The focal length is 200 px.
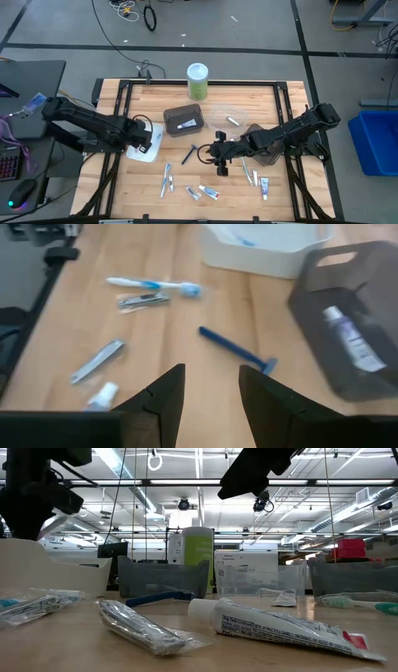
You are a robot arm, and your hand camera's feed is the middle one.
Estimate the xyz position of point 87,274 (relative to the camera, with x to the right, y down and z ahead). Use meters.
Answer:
(-0.193, -0.109, 0.352)

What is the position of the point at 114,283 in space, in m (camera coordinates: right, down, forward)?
(-0.138, -0.090, 0.338)

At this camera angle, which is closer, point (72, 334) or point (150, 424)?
point (150, 424)

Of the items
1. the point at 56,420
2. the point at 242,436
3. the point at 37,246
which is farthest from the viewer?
the point at 37,246

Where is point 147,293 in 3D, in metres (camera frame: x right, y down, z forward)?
(-0.081, -0.072, 0.332)

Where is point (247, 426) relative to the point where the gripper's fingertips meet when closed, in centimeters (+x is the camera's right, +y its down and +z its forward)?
(5.0, 8.9, 13.1)

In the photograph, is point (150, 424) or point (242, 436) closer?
point (150, 424)

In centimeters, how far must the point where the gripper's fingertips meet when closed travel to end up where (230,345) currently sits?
16.9

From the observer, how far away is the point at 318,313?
25.4cm

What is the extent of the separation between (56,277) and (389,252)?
51.5 cm

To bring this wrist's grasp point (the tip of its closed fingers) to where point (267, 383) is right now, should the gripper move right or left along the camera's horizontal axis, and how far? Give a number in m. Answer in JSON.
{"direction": "right", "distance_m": 0.017}

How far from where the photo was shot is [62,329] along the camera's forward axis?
30.1cm

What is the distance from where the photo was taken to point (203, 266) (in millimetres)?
362

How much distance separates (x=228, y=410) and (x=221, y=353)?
0.075 meters

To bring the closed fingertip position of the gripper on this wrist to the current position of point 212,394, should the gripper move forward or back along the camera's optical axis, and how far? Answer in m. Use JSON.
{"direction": "forward", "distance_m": 0.148}

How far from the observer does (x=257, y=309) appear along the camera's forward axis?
0.320 meters

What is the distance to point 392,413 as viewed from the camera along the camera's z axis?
0.817ft

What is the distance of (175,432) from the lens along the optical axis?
82 millimetres

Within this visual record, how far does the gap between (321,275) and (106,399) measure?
35.3 cm

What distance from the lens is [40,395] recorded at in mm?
255

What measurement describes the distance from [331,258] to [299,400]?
30.8 centimetres

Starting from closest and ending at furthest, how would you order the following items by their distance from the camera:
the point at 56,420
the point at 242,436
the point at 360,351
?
the point at 56,420
the point at 242,436
the point at 360,351

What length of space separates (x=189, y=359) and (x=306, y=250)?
0.227 meters

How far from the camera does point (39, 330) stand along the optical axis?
0.980ft

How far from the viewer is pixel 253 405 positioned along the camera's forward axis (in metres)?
0.084

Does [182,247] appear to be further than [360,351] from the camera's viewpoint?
Yes

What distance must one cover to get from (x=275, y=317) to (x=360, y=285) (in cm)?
15.2
